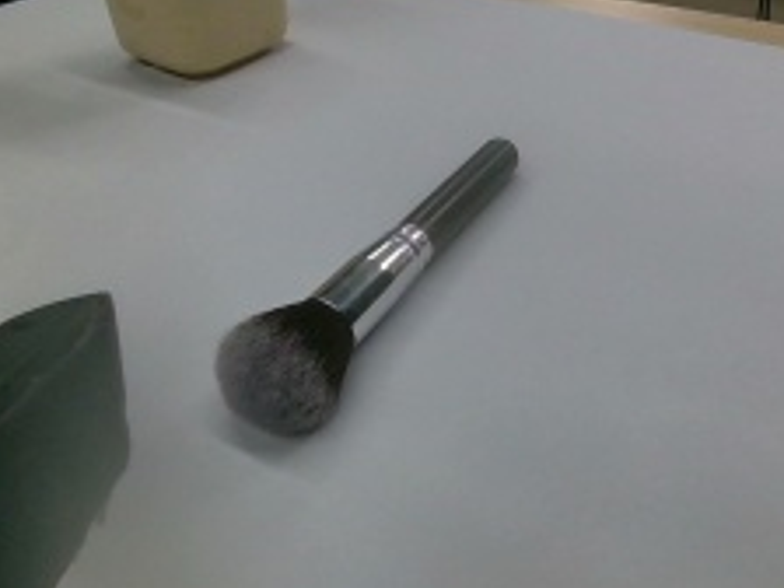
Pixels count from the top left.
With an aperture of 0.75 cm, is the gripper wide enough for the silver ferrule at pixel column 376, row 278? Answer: Nope
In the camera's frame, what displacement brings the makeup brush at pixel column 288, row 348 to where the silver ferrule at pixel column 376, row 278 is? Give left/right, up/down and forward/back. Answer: Right 2.1 cm; up 1.8 cm; forward 3.8 cm
